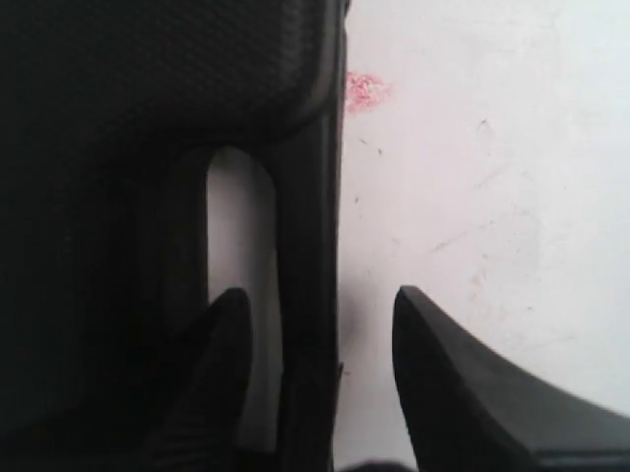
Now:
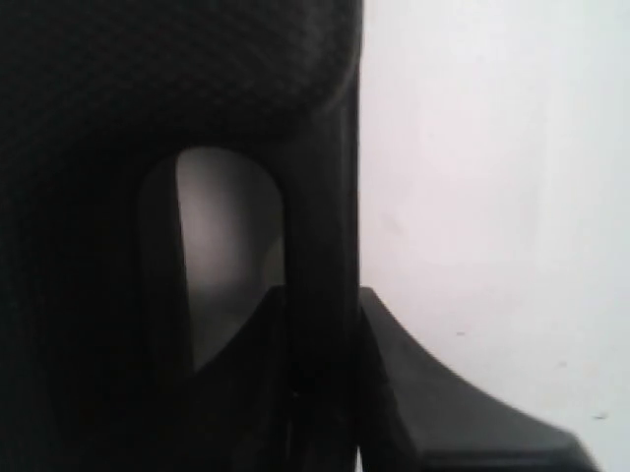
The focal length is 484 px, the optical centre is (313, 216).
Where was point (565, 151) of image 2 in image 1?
out of view
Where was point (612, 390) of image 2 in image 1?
out of view
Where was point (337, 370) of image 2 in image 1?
on the gripper
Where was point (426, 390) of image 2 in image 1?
on the gripper
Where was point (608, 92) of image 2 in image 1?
out of view
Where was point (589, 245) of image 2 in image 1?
out of view
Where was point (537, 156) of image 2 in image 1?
out of view
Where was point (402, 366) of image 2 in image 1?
on the gripper
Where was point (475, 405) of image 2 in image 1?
on the gripper
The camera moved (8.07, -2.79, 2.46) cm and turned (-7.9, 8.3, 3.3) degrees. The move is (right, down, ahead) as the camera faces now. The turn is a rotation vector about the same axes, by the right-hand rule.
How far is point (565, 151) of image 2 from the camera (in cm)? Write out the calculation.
In image 1: out of view, so can't triangulate
Depth by eye ~ 12.1 cm
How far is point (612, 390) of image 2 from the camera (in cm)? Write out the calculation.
In image 1: out of view, so can't triangulate
Depth by eye ~ 14.5 cm
